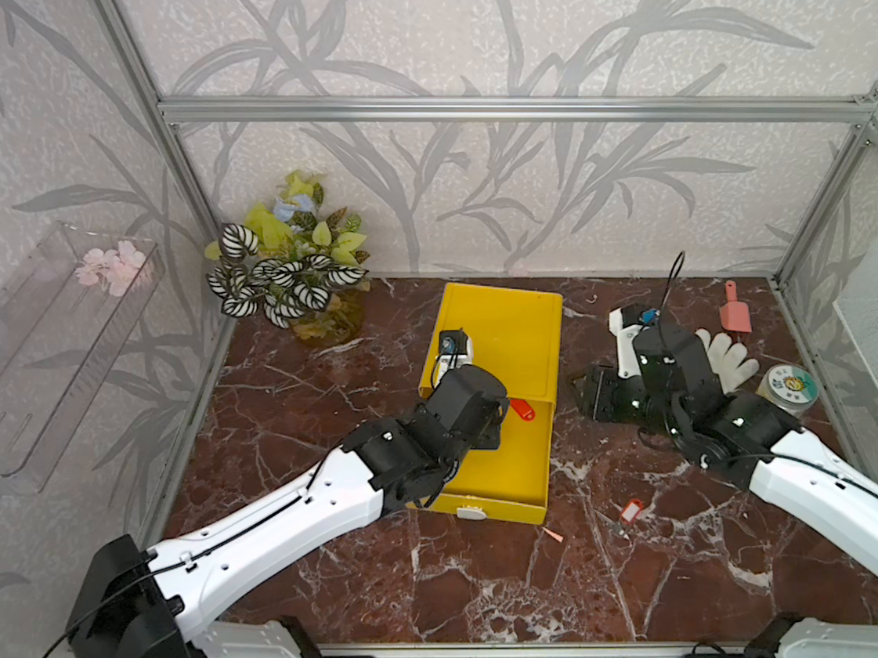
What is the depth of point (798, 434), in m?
0.528
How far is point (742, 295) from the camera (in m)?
1.202
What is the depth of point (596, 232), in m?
1.195
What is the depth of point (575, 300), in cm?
119.1
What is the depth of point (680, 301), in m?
1.192
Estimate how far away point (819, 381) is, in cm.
111.5
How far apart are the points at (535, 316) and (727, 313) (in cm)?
48.3
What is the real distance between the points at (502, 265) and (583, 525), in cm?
58.3
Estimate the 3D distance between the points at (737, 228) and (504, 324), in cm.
62.4
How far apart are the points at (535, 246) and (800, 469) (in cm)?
79.7
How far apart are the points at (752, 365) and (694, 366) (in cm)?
58.7
